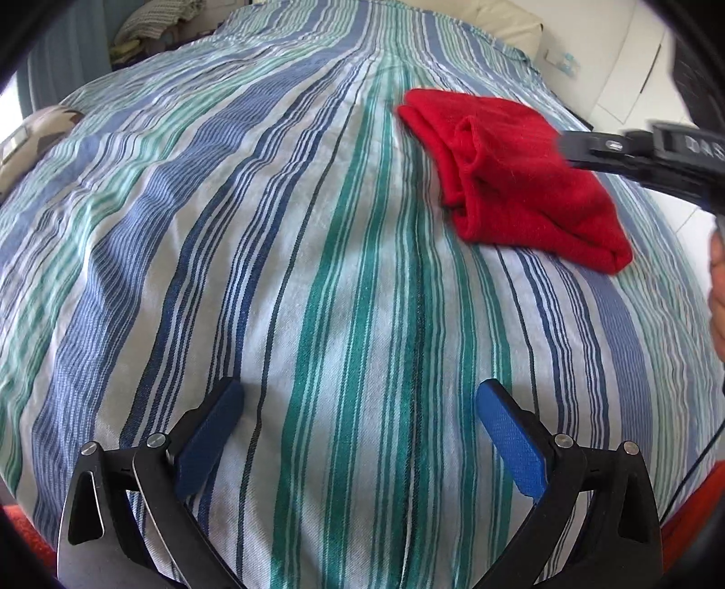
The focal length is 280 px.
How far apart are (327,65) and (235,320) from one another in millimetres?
449

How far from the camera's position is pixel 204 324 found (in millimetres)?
100

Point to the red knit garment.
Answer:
(521, 177)

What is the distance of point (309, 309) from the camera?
0.109m

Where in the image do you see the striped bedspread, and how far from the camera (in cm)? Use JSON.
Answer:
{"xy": [317, 272], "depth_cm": 11.9}

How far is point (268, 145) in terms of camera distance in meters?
0.169

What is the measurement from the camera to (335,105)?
225 mm

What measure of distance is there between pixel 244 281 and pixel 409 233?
0.280 ft

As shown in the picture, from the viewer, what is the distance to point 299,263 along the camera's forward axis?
12.0 cm

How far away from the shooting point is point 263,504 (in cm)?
7.0

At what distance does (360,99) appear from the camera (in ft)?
0.794

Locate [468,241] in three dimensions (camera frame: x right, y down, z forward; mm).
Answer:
(66, -35, 155)

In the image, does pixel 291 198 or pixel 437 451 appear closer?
pixel 437 451

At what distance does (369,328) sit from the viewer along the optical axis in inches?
4.29

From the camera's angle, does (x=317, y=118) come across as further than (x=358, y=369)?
Yes

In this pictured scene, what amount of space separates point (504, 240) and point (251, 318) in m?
0.150

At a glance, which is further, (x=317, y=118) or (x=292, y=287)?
(x=317, y=118)

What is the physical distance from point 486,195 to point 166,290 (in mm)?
191

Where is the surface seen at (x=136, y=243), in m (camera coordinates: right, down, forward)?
(-0.116, -0.030, 0.109)
